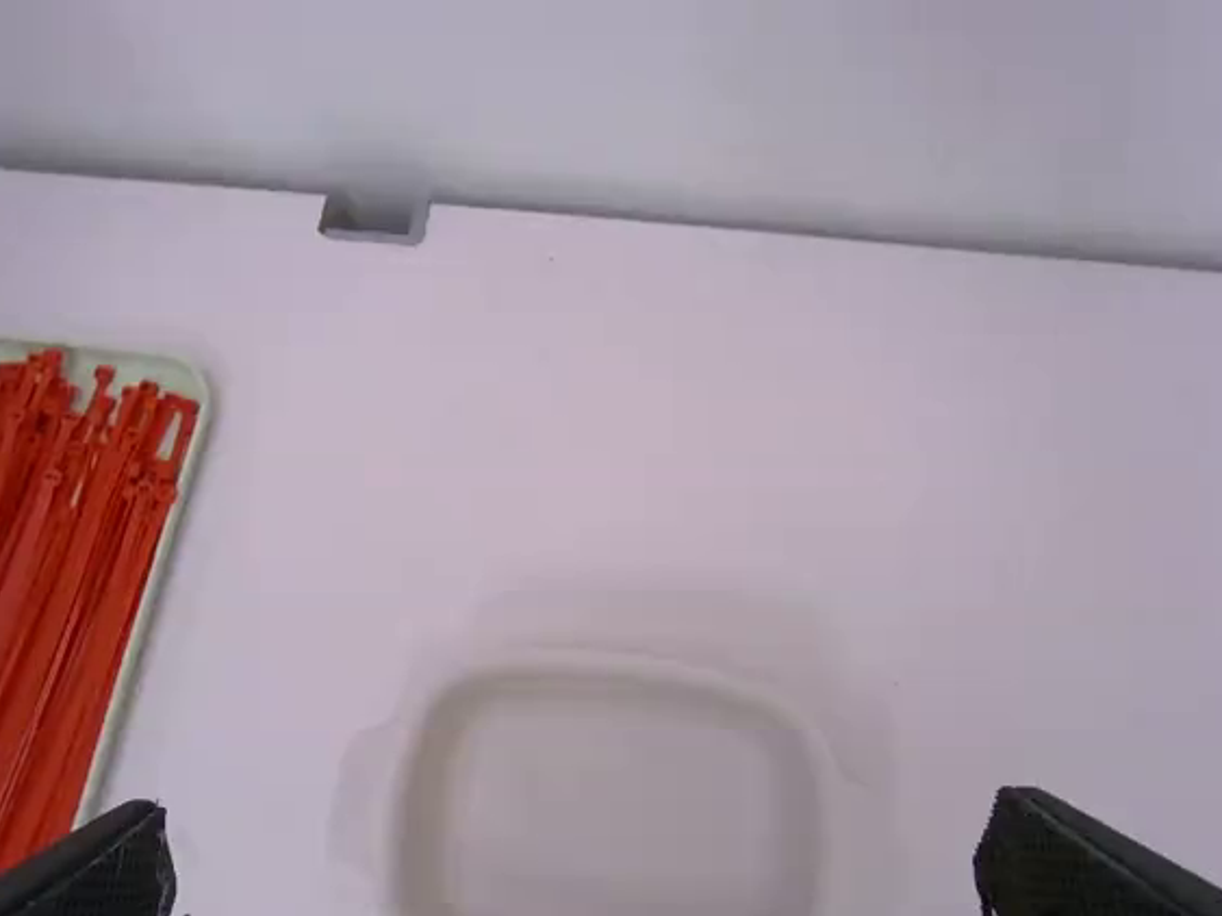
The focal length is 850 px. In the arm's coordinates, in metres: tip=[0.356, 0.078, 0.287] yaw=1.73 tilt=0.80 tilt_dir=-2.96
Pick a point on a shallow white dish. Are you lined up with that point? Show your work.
Shallow white dish: pixel (617, 836)
Spot straight below the gripper: (599, 840)
Offset right in the picture ~ 0.008 m
Offset up in the picture ~ 0.002 m
Picture right, in the arm's axes = (cos(yaw), sin(yaw)) = (cos(1.73), sin(1.73)) = (-0.159, 0.987)
Picture up, in the arm's axes = (-sin(yaw), cos(yaw)) = (-0.987, -0.159)
Move = offset right * picture right + offset up * picture up = 0.008 * (-0.159, 0.987) + 0.002 * (-0.987, -0.159) = (-0.003, 0.008) m
New position = tip + move = (0.356, 0.078) + (-0.003, 0.008) = (0.353, 0.086) m
Length of the move = sqrt((-0.003)**2 + 0.008**2) = 0.009 m
Lined up (within 0.02 m)? 0.009 < 0.02, so yes
